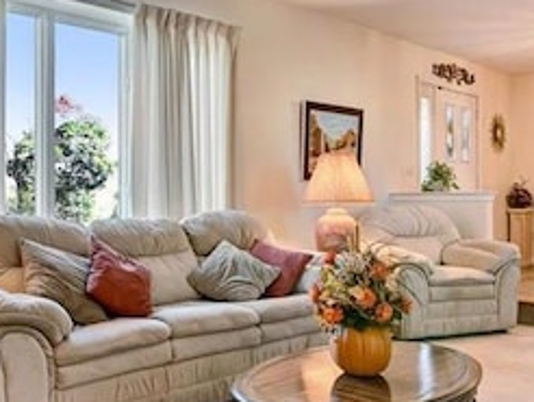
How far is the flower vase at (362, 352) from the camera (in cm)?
259.8
